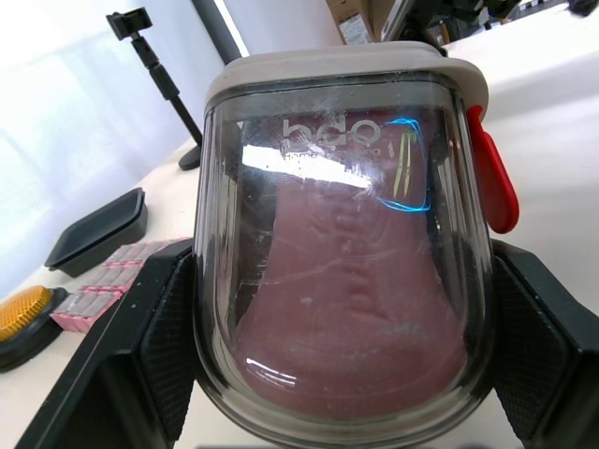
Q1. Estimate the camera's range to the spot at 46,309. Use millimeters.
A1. 327mm

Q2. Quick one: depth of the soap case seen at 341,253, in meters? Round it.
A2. 0.08m

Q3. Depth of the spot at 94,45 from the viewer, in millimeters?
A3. 737mm

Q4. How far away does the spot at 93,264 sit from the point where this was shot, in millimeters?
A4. 426mm

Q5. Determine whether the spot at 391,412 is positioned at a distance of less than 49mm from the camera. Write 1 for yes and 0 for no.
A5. 0

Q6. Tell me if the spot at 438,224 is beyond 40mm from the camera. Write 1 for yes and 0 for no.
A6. 1

